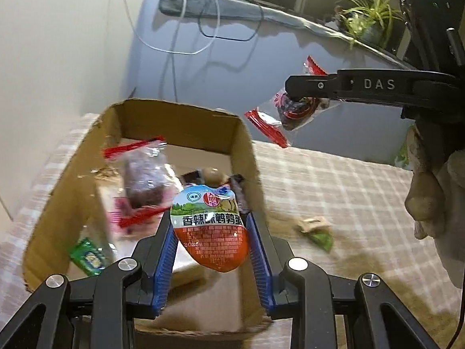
Which of the small green packet at column 87, row 255 or the egg-shaped orange snack packet at column 210, row 229 could the wrist camera touch with a longer straight move?
1. the small green packet
2. the egg-shaped orange snack packet
1
If the camera image is displayed rotated a half-turn, which side, right or left, would the small green packet at column 87, row 255 be on relative to the egg-shaped orange snack packet at column 210, row 229?
1. right
2. left
1
If a depth cutoff kept only the closer of the small green packet at column 87, row 255 and the egg-shaped orange snack packet at column 210, row 229, would the small green packet at column 87, row 255 be cut out?
1. yes
2. no
1
To make the small green packet at column 87, row 255 bump the egg-shaped orange snack packet at column 210, row 229 by a sideways shove, should the shove go rightward or leftward, as the camera sees it?
1. leftward
2. rightward
2
